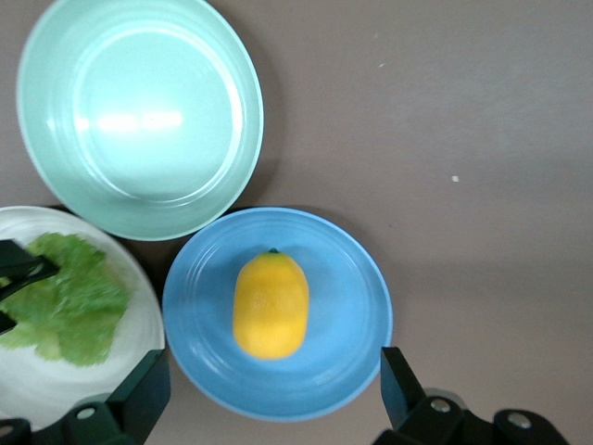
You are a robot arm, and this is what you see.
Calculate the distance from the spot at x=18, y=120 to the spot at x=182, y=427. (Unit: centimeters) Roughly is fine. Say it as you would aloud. thirty-three centimetres
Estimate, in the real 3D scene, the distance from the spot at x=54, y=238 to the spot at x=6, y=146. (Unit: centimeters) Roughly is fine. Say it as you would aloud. ten centimetres
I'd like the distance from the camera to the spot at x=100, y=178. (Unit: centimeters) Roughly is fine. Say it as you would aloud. thirty centimetres
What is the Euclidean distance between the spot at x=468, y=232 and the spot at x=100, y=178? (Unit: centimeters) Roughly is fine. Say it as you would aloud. thirty-one centimetres
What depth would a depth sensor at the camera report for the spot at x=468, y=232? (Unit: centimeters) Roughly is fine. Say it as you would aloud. thirty centimetres
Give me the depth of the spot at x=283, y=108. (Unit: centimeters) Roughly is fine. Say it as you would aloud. twenty-nine centimetres
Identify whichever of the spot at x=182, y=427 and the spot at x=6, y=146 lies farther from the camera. the spot at x=182, y=427
